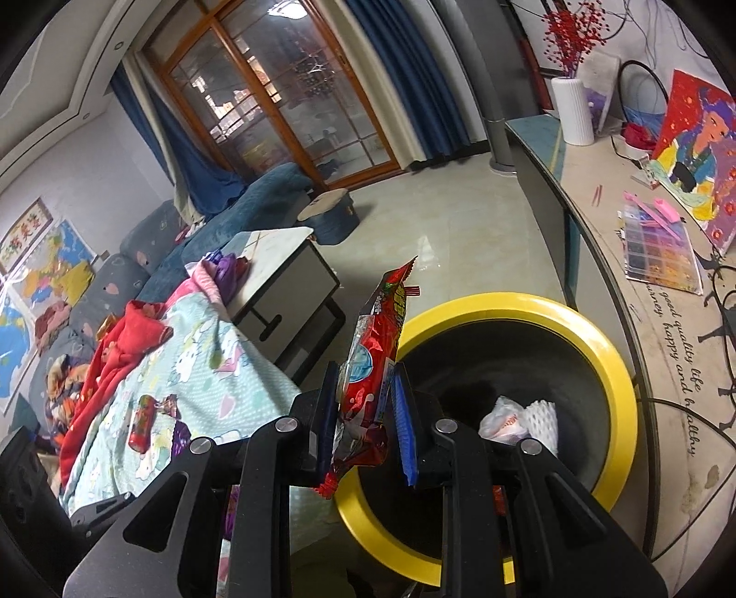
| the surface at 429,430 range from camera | 78 millimeters |
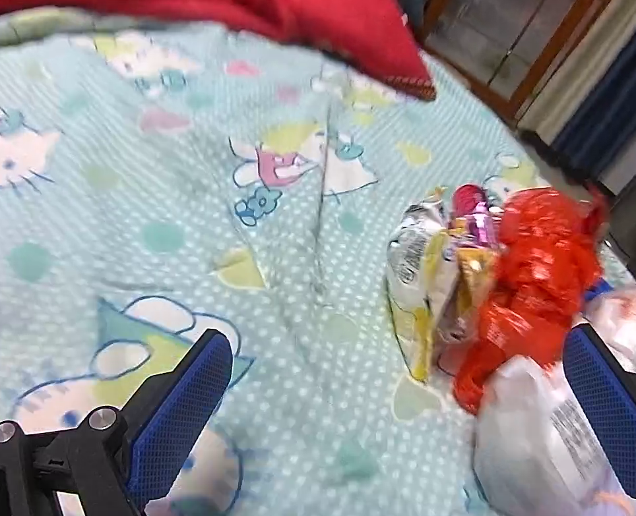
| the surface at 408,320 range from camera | 190 millimeters |
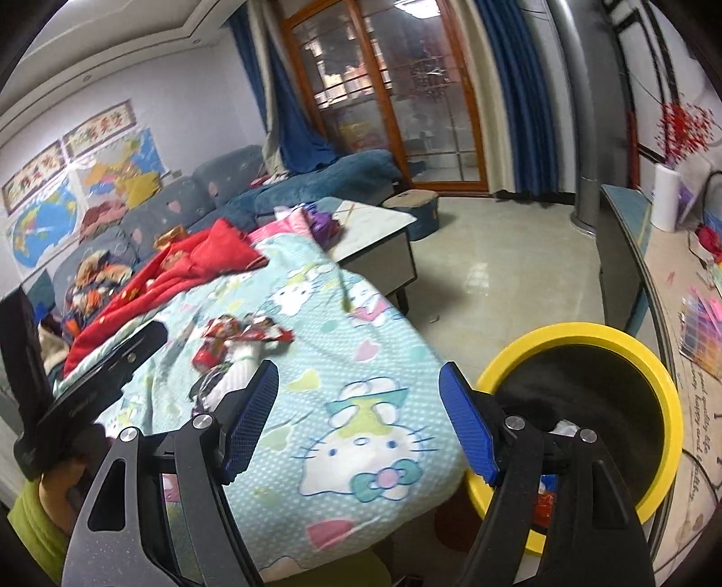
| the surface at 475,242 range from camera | 1462 millimeters |
